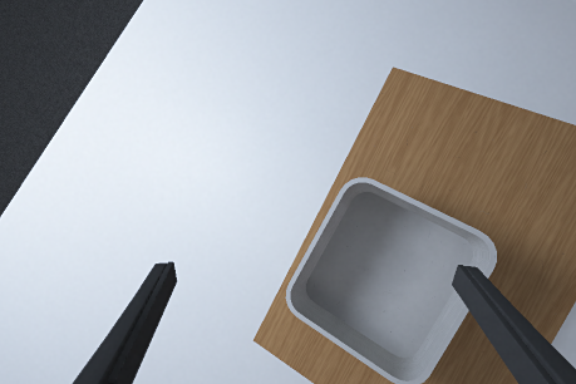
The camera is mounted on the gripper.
Tell me the along-axis distance from the gripper's tips to the bin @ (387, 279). In meters, please. Reply in plain English.
Close to 0.265 m.
My fingers need to get to point (358, 352). Left or right, up or down, forward or back, by how much each? In meters, please. Reply in plain English.
Should be 0.075 m right, 0.249 m down and 0.174 m forward.
Distance from the jaw tips to point (311, 383) along the approach axis? In meters, please. Reply in plain English.
Still 0.214 m.
